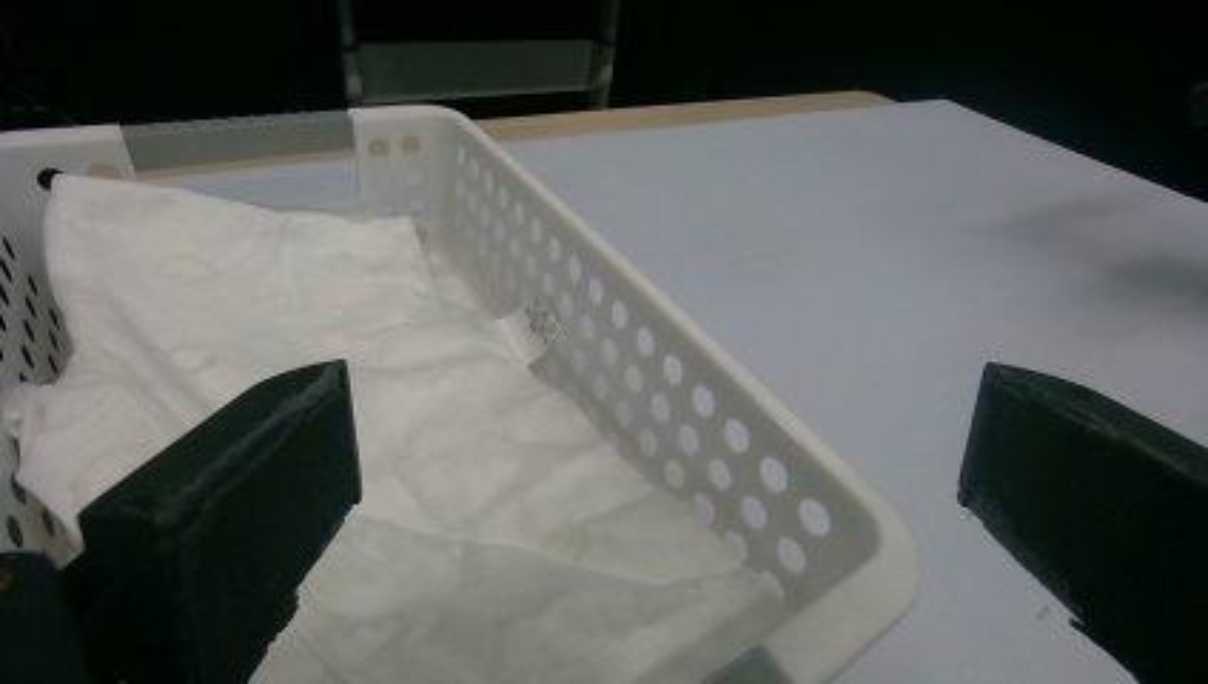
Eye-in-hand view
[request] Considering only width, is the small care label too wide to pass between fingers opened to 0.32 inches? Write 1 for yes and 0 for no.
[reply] 1
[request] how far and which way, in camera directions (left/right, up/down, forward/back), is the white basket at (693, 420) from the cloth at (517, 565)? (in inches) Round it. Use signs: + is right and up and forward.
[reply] [+2, +2, +0]
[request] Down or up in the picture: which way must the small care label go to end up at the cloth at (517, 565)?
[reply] down
